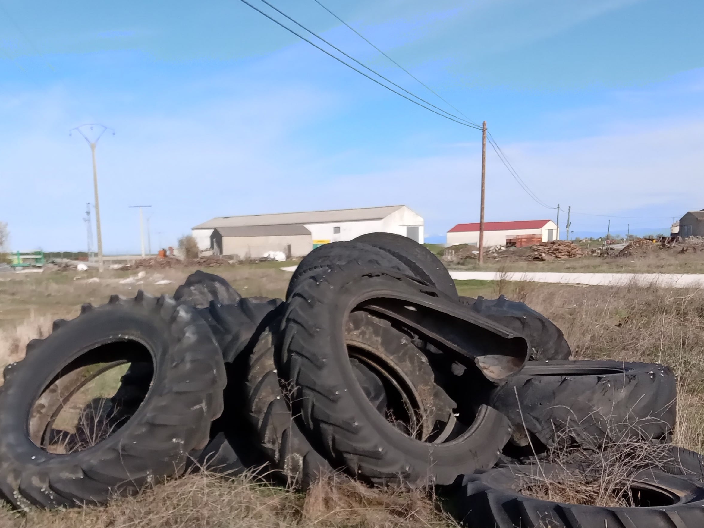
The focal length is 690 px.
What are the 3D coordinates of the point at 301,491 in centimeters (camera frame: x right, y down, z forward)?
(-32, 145, 432)

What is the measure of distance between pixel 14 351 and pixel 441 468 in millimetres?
8582

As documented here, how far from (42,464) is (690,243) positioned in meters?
41.6

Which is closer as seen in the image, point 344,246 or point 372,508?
point 372,508

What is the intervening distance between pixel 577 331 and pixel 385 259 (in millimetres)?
4191

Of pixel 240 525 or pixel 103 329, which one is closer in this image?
pixel 240 525

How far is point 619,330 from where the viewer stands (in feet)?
32.5

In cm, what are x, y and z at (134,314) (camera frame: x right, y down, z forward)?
(-170, 40, 525)

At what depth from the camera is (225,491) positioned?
13.5ft

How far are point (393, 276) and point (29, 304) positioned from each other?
1824 centimetres

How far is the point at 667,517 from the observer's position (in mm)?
3619

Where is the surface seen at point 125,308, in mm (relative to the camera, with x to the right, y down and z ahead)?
(-1815, 353, 5361)

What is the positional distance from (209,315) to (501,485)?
2.60 meters

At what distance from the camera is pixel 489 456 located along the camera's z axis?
4.83 m

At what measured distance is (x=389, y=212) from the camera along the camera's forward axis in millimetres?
77880

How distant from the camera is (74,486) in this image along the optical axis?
4.12 metres

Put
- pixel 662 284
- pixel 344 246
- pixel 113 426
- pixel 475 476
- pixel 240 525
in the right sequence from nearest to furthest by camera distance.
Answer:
pixel 240 525 → pixel 475 476 → pixel 113 426 → pixel 344 246 → pixel 662 284

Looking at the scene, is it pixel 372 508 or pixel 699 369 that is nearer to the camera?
pixel 372 508

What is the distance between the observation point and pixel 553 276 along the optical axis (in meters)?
24.1

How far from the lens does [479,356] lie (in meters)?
5.48

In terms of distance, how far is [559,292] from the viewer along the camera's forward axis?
14.1 metres

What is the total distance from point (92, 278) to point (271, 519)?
3444 cm

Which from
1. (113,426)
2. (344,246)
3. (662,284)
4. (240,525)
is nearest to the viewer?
(240,525)
